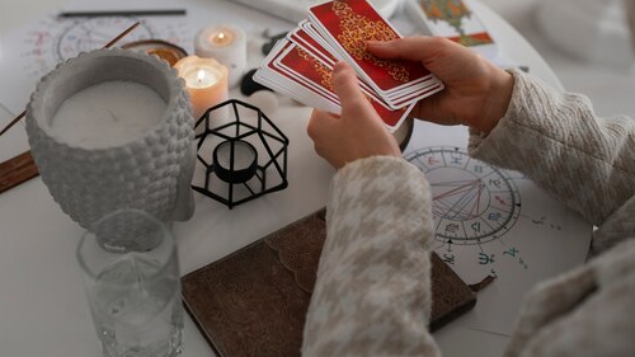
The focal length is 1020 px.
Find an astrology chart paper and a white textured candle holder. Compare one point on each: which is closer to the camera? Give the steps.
Astrology chart paper: pixel (493, 225), depth ≈ 82.0 cm
White textured candle holder: pixel (117, 165), depth ≈ 71.0 cm
Comparison: 71.0 < 82.0
Closer: white textured candle holder
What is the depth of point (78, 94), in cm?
76.7
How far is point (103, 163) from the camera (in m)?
0.707
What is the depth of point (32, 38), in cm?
99.9
